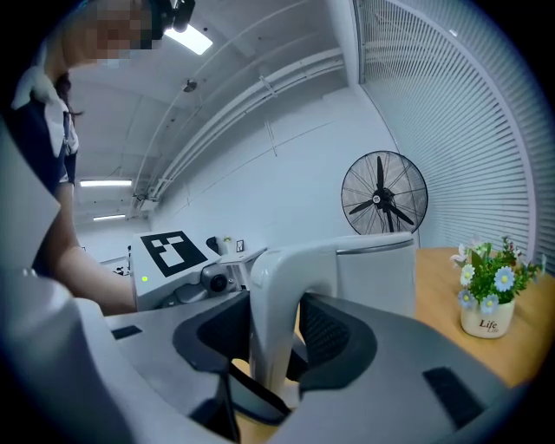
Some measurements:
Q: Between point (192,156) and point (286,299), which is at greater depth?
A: point (192,156)
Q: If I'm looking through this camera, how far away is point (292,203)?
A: 1.70 meters
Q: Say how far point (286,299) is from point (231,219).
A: 2.22 meters
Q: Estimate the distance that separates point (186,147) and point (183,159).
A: 0.34 meters
